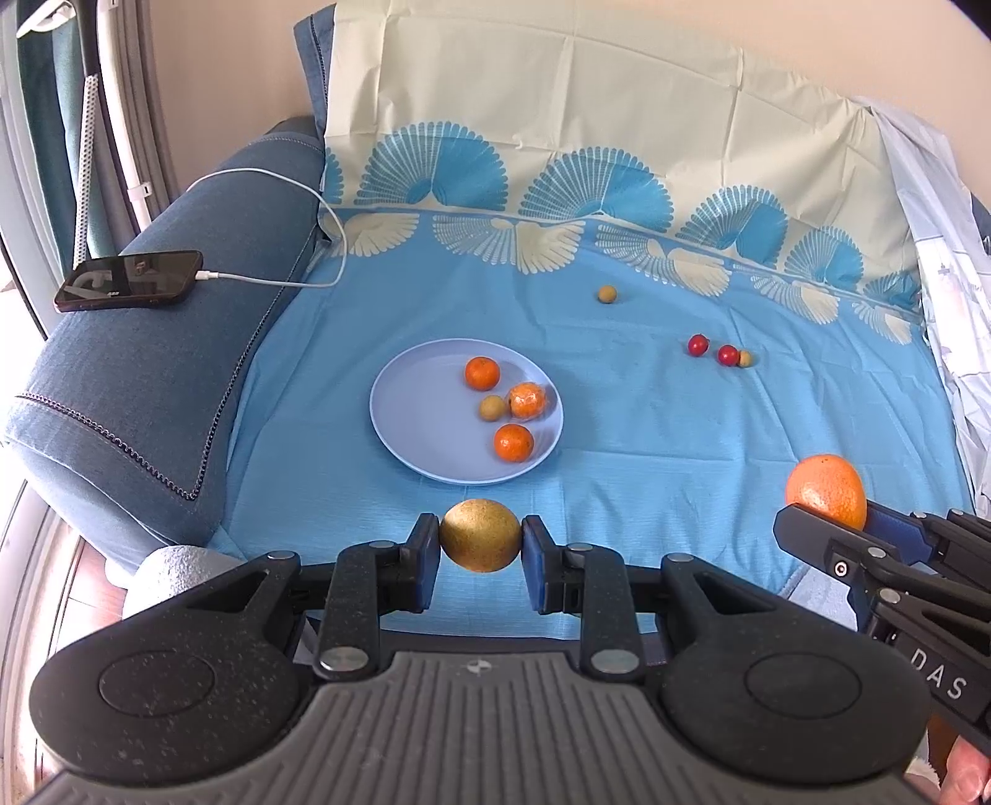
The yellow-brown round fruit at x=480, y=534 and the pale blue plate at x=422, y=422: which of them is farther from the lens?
The pale blue plate.
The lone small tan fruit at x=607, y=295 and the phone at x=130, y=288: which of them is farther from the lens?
The lone small tan fruit.
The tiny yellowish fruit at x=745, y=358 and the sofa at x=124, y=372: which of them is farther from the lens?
The tiny yellowish fruit.
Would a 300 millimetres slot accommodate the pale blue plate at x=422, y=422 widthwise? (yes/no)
Yes.
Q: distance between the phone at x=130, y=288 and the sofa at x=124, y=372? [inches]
Roughly 3.8 inches.
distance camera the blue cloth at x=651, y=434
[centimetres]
Roughly 49.7 centimetres.
